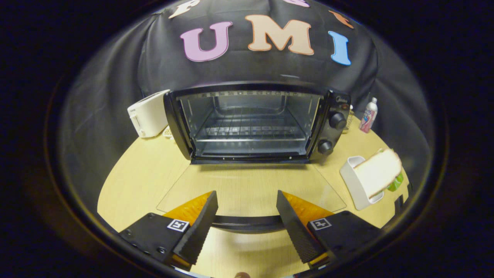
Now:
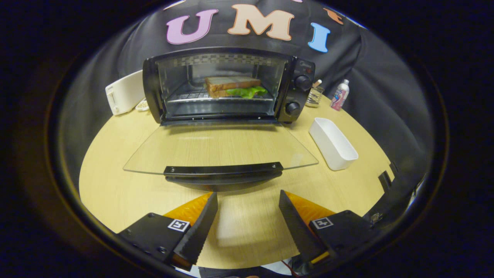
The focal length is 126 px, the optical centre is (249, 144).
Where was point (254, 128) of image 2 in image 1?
[285, 167]
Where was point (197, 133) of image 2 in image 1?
[228, 172]
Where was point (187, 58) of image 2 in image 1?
[211, 93]
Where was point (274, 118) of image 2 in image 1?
[306, 157]
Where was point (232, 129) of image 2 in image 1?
[263, 168]
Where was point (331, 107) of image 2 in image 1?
[360, 129]
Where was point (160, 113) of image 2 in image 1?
[189, 151]
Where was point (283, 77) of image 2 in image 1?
[317, 115]
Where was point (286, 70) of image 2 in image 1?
[321, 107]
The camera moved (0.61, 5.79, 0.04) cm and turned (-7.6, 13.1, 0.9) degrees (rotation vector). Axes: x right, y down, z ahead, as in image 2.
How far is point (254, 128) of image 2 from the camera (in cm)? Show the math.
Same point in image 1: (285, 167)
Lens distortion: too large to triangulate
Estimated depth ≈ 27.1 cm
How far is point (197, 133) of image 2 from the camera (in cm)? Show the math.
Same point in image 1: (228, 172)
Lens distortion: too large to triangulate
Estimated depth ≈ 23.5 cm
